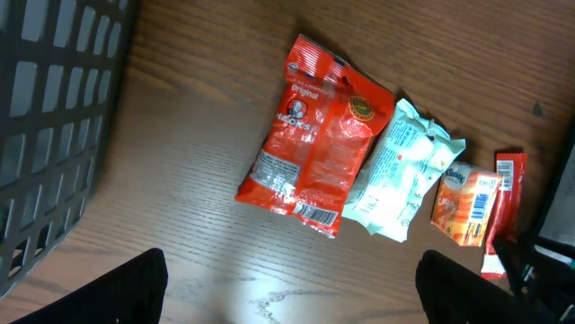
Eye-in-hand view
If the picture stays fixed, which way must the frame move to put the red snack packet at (509, 161) in the centre, right or left?
A: left
B: right
Answer:
B: right
Which side of the image is free of the red snack packet at (509, 161), right or left?
A: left
B: right
Answer:
A: left
